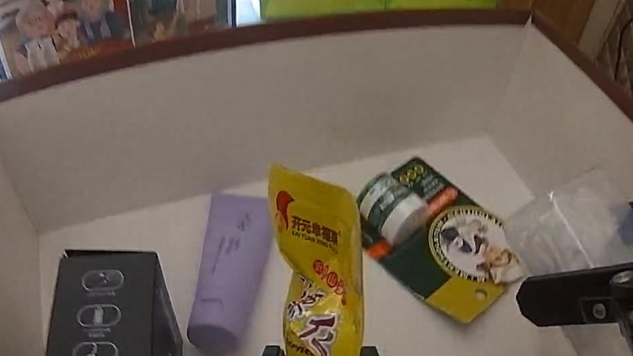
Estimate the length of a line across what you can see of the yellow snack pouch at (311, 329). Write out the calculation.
Real span: about 2.2 cm
Endpoints: (283, 331), (362, 326)
Span in pixels = sqrt((362 - 283)^2 + (331 - 326)^2) = 79 px
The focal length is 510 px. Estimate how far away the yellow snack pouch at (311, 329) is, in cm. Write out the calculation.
Distance from the camera = focal length * real span / span in pixels = 510 * 2.2 / 79 = 14.2 cm
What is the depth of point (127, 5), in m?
0.358
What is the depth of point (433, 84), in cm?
31.4
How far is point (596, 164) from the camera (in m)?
0.277
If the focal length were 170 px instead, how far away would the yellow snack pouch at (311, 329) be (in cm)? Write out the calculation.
Distance from the camera = focal length * real span / span in pixels = 170 * 2.2 / 79 = 4.7 cm
